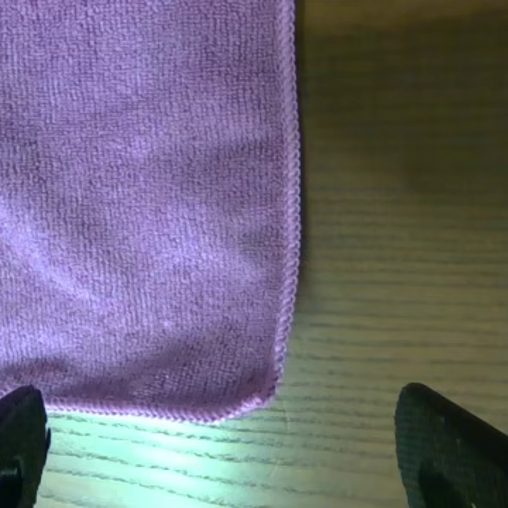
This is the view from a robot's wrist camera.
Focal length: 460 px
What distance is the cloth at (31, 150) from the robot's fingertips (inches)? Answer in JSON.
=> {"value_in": 4.2}
